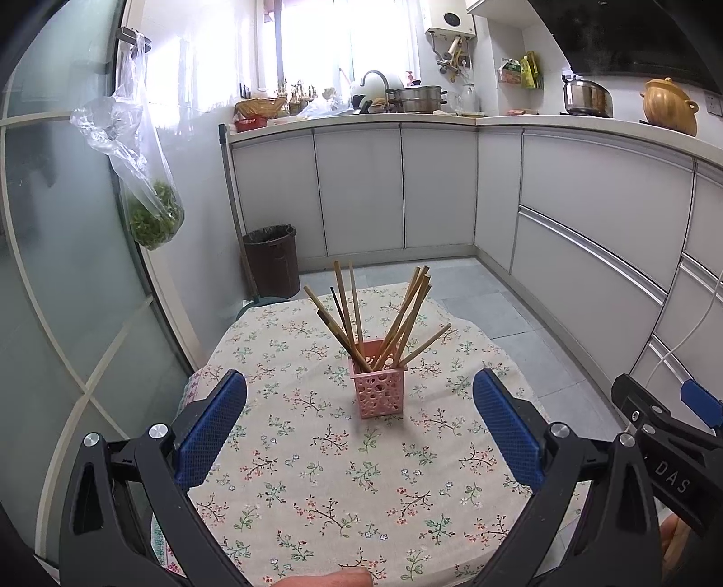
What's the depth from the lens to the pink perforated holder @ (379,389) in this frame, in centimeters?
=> Depth: 38.0cm.
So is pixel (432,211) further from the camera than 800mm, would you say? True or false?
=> True.
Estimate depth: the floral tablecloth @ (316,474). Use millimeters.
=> Its depth is about 325mm.
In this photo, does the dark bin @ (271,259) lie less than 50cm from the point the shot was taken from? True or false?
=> False.
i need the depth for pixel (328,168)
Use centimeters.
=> Maybe 119.9cm.
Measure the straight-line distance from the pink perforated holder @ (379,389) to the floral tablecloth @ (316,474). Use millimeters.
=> Around 154mm.
